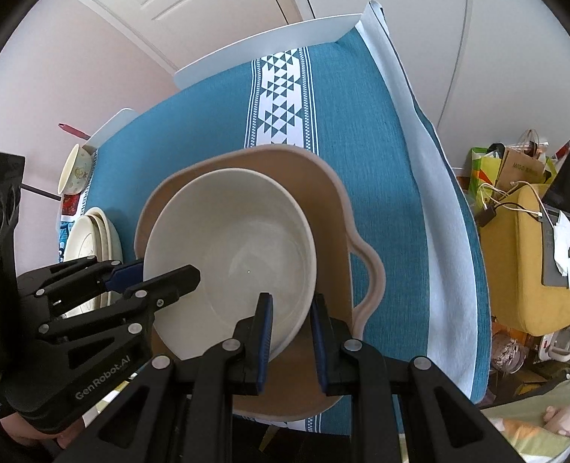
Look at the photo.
Prompt: I'd like to know which is nearer the camera: the spot at <449, 101> or the spot at <478, 310>. Answer in JSON.
Response: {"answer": "spot at <478, 310>"}

Prompt: Would you say the spot at <358, 195> sits under 12 in away from the camera? Answer in JSON.
Response: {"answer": true}

Prompt: Range to the spot at <179, 379>? Give it in inches. Answer in JSON.
Response: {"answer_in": 2.4}

Prompt: what is distance of the spot at <258, 278> to the camera
Give it in inches. Answer in JSON.
Response: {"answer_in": 5.8}

